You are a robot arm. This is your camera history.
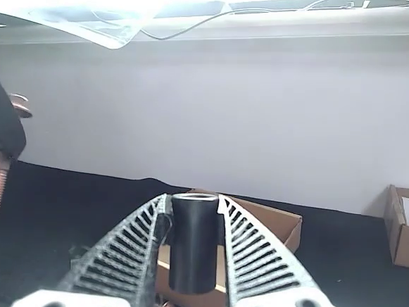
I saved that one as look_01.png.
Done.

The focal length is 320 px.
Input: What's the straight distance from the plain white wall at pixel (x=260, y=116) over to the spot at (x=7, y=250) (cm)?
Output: approximately 38 centimetres
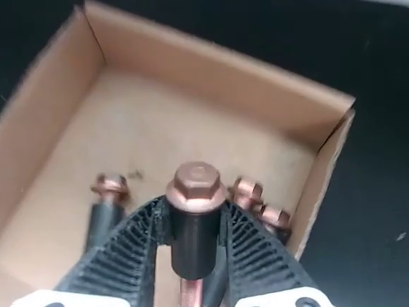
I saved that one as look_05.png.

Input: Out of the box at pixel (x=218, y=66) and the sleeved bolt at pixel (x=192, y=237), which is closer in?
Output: the sleeved bolt
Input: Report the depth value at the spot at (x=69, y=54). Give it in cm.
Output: approximately 18 centimetres
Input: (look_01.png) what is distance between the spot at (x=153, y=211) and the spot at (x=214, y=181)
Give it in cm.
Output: approximately 42 centimetres
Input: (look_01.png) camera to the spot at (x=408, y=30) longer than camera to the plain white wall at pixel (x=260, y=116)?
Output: no
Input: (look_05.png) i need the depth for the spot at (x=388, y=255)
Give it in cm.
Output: approximately 17 centimetres
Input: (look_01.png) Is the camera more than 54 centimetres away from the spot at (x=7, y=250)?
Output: no
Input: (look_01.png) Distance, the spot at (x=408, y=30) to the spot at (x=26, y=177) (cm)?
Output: approximately 67 centimetres
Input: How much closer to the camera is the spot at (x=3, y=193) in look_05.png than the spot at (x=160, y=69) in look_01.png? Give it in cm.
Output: 33 centimetres
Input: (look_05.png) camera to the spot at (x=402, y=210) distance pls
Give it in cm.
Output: approximately 18 centimetres
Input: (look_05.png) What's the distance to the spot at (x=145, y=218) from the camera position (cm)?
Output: approximately 11 centimetres
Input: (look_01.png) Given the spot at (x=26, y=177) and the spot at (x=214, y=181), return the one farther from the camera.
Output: the spot at (x=26, y=177)
